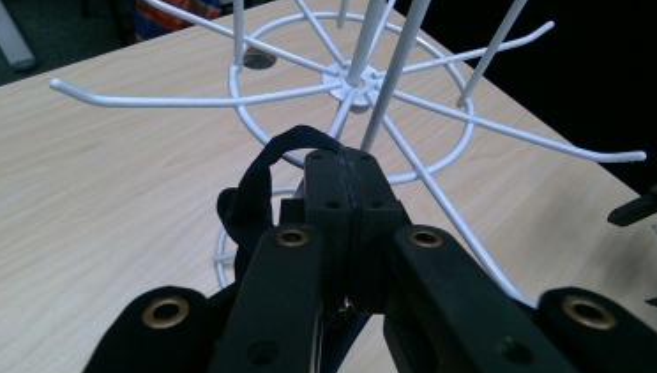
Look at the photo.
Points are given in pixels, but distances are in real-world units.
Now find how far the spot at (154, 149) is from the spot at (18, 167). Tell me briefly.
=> It comes to 11.2 centimetres.
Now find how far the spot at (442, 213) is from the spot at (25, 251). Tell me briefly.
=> It comes to 36.1 centimetres.
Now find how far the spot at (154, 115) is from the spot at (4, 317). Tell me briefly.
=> It comes to 21.0 centimetres.
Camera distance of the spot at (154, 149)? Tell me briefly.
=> I'd say 35.7 centimetres.
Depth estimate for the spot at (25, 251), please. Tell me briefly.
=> Close to 28.2 centimetres.
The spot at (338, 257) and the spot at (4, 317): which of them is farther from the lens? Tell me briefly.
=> The spot at (4, 317).
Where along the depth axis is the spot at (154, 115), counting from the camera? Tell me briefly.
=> I'd say 37.9 centimetres.
